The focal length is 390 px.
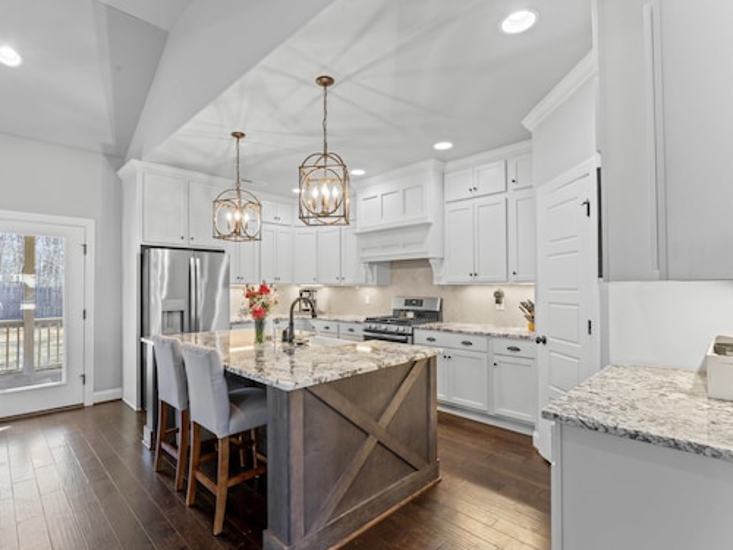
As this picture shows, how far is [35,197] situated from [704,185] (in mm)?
5369

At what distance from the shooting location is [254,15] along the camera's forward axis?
244 centimetres

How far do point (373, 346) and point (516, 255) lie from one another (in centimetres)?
196

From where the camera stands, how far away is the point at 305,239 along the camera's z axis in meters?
5.88

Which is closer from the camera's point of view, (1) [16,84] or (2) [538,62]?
(2) [538,62]

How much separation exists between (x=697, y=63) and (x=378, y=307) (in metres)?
4.62

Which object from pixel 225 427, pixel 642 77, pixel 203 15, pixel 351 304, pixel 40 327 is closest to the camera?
pixel 642 77

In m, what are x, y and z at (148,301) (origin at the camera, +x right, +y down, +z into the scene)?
(-2.33, 0.28, 4.11)

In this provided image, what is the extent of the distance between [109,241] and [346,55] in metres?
3.80

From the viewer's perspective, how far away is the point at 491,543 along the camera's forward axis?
6.72 ft

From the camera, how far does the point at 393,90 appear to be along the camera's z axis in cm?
275

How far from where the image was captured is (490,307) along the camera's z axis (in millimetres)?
4369

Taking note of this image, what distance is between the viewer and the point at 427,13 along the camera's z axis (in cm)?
197

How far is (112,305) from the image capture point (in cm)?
453

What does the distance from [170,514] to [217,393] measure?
0.85m

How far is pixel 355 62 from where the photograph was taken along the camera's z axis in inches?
93.1

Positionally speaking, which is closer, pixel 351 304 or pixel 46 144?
pixel 46 144

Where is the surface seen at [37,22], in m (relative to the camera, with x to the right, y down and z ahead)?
(-2.69, -2.05, 3.14)

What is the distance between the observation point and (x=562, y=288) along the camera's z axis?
2.87m

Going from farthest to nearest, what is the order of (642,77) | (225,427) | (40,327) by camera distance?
(40,327) > (225,427) > (642,77)

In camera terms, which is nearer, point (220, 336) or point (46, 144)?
point (220, 336)

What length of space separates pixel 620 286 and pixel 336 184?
1683 mm

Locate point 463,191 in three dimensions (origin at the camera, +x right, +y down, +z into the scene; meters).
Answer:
(1.05, -0.91, 4.32)
